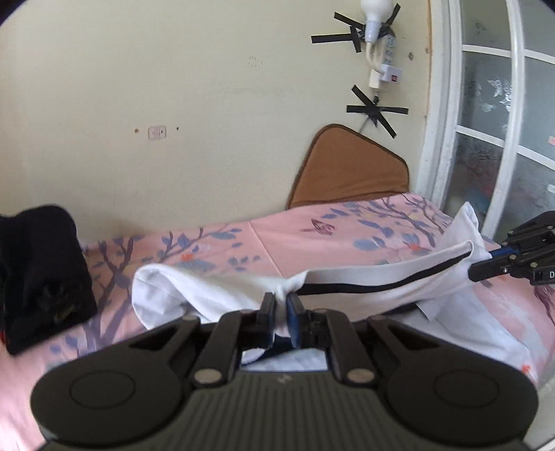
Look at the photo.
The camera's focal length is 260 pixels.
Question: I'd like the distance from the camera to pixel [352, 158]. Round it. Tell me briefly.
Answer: Roughly 23 inches.

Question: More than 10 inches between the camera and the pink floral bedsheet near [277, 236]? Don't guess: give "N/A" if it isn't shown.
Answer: Yes.

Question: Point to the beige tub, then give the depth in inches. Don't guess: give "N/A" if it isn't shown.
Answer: N/A

